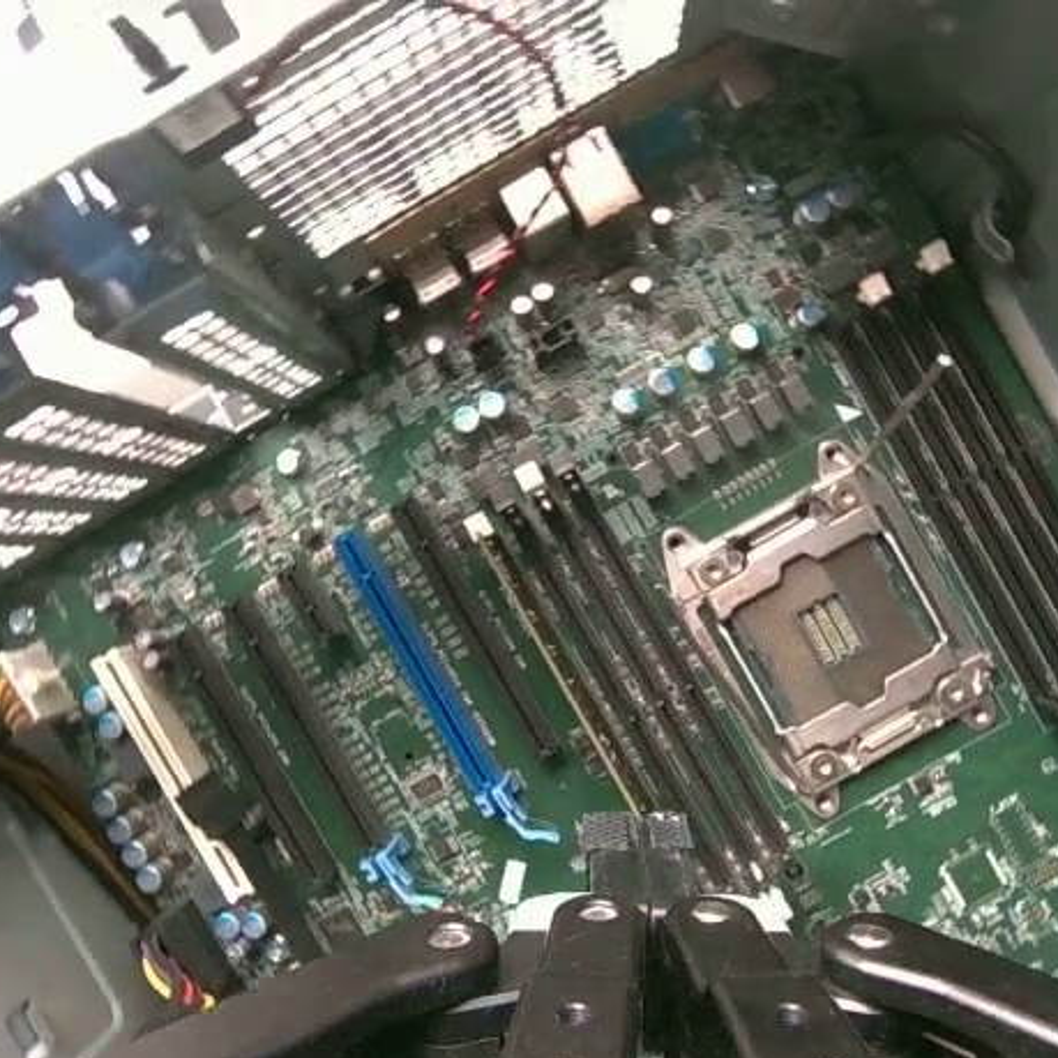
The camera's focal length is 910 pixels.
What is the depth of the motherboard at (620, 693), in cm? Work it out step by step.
Actual size ≈ 30.3 cm
Endpoints: (217, 928), (1055, 442)
Size in pixels = sqrt((1055 - 217)^2 + (928 - 442)^2) = 969 px
Depth = focal length * actual size / size in pixels = 910 * 30.3 / 969 = 28.5 cm
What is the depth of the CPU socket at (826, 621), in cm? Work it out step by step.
Actual size ≈ 8.4 cm
Endpoints: (764, 512), (899, 748)
Size in pixels = sqrt((899 - 764)^2 + (748 - 512)^2) = 272 px
Depth = focal length * actual size / size in pixels = 910 * 8.4 / 272 = 28.1 cm
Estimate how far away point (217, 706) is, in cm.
28.0
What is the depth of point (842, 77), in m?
0.280
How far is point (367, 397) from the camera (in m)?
0.285
